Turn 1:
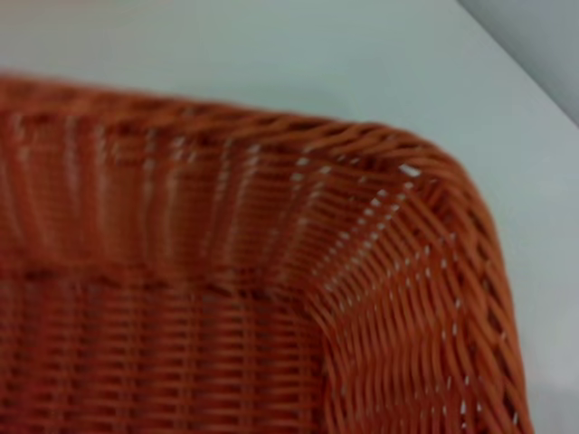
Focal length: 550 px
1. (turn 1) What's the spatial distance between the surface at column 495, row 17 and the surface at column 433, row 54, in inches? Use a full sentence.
Going straight from the surface at column 495, row 17 to the surface at column 433, row 54 covers 1.8 inches.
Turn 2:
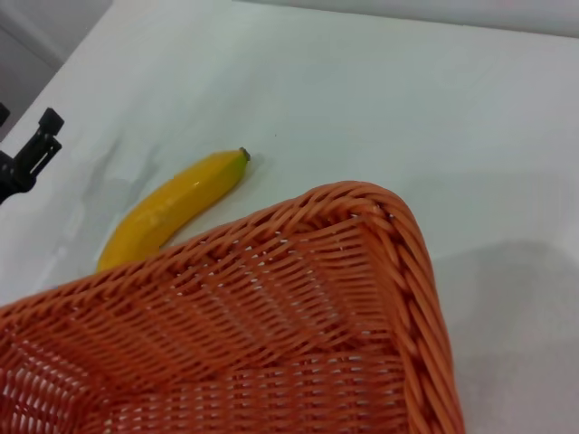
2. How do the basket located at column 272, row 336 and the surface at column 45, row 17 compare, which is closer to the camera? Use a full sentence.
Of the basket located at column 272, row 336 and the surface at column 45, row 17, the one in front from the camera's view is the basket located at column 272, row 336.
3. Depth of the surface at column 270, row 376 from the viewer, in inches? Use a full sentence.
The camera sees the surface at column 270, row 376 at a depth of 14.1 inches.
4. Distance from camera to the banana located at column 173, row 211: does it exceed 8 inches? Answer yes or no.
yes
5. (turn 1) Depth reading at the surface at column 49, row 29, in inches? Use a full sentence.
Seen from the camera, the surface at column 49, row 29 lies at a depth of 12.6 inches.
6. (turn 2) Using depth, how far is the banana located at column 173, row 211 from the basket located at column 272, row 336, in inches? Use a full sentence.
As the crow flies, the banana located at column 173, row 211 to the basket located at column 272, row 336 is 7.1 inches.
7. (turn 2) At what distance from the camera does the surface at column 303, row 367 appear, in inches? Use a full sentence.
Along the camera's viewing axis, the surface at column 303, row 367 is 13.8 inches out.
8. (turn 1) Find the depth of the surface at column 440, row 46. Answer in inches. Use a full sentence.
In camera coordinates, the surface at column 440, row 46 has a depth of 14.1 inches.
